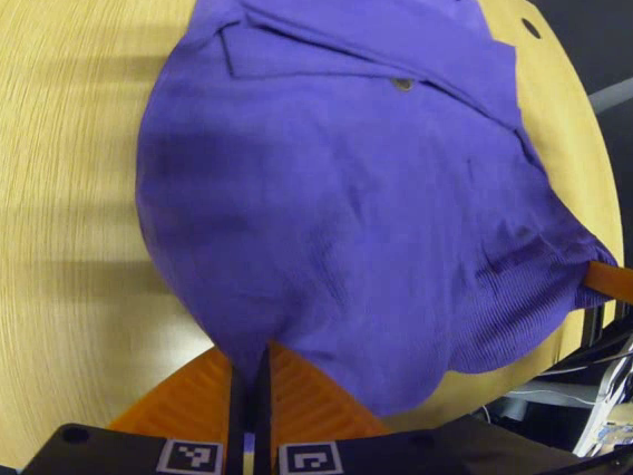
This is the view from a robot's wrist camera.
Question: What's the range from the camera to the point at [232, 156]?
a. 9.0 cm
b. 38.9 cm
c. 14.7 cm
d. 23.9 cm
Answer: d.

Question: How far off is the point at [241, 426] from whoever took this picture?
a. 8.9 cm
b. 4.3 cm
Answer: a.

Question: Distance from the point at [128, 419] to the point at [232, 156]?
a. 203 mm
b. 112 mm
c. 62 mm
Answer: a.

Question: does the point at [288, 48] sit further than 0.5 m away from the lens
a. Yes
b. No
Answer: b.

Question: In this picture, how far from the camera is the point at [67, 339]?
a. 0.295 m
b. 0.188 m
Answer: b.

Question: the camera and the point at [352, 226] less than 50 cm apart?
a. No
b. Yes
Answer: b.

